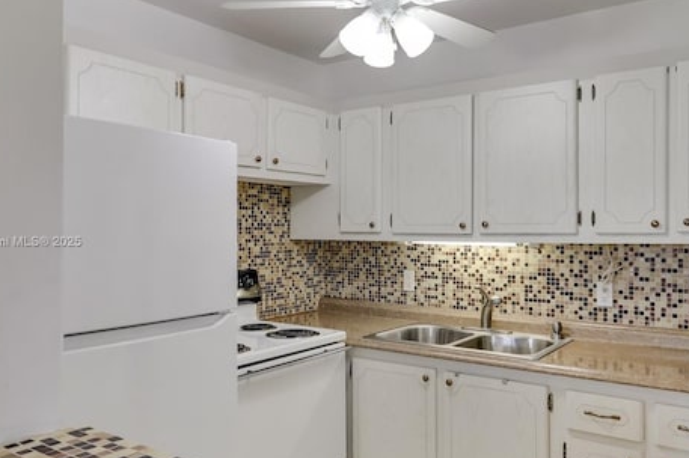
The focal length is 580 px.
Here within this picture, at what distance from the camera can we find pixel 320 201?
3433 mm

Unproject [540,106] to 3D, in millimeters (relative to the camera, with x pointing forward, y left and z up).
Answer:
(2635, -900, 563)

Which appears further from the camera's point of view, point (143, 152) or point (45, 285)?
point (143, 152)

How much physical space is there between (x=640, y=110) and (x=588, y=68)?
0.98ft

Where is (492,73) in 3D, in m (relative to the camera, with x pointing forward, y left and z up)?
(2.99, -0.77, 0.81)

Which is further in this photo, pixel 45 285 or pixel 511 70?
pixel 511 70

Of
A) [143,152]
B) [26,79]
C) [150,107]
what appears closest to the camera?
[26,79]

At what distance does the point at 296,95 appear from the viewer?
123 inches

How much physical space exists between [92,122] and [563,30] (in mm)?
2209

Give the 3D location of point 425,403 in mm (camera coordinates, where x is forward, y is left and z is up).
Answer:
(2614, -373, -795)

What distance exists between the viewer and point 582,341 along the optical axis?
274cm

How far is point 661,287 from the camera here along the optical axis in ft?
8.49

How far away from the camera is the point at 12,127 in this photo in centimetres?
102

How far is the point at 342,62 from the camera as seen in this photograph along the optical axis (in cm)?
352

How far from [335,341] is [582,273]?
1.26 meters

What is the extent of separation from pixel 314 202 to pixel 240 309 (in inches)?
30.4

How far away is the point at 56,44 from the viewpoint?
108cm

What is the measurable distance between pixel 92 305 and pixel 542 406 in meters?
1.72

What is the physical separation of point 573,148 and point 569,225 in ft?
1.12

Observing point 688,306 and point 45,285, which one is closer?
point 45,285

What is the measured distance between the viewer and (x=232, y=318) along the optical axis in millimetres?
1952

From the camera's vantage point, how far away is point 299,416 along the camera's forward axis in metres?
2.57

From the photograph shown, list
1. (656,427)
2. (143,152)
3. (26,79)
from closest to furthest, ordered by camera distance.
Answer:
(26,79) < (143,152) < (656,427)
